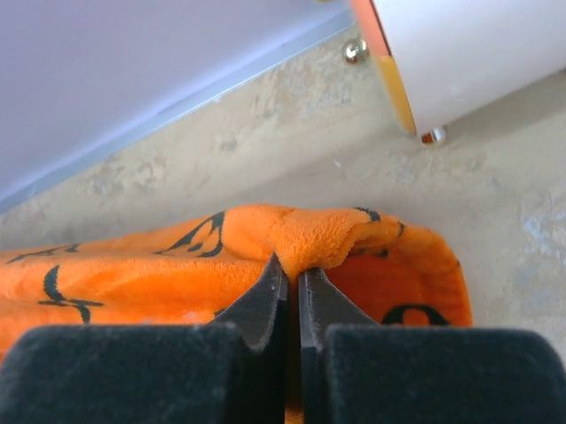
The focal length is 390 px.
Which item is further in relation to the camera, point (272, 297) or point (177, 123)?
point (177, 123)

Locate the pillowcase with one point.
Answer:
(137, 275)

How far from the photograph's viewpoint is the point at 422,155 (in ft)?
1.097

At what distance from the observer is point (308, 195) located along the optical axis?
0.377 metres

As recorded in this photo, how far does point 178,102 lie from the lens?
0.500 metres

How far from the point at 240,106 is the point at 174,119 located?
100mm

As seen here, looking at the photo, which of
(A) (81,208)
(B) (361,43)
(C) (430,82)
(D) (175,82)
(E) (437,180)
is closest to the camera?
(C) (430,82)

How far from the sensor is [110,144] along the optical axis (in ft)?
1.775

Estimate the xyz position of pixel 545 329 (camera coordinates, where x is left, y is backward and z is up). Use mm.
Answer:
(-186, -262, -84)

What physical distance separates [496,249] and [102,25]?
1.376ft

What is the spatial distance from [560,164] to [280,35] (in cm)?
30.8

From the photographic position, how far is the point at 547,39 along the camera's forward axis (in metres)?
0.176

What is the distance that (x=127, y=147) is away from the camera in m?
0.523

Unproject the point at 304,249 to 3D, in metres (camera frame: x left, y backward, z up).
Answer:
(-0.007, -0.119, -0.012)

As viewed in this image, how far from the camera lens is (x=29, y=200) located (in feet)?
1.955

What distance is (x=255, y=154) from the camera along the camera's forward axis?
1.379ft

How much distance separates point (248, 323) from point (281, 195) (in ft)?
1.029

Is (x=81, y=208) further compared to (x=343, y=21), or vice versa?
(x=81, y=208)

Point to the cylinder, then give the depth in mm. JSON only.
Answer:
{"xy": [492, 45], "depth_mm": 172}
